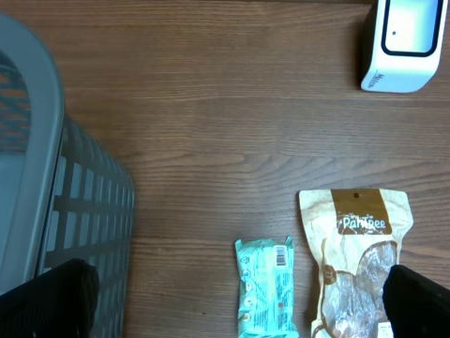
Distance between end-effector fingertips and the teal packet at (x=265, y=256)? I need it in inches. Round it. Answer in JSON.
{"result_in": 12}
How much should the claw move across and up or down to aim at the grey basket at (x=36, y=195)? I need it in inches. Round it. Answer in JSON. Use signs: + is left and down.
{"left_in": 3, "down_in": 0}
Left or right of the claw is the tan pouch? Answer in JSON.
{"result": "right"}
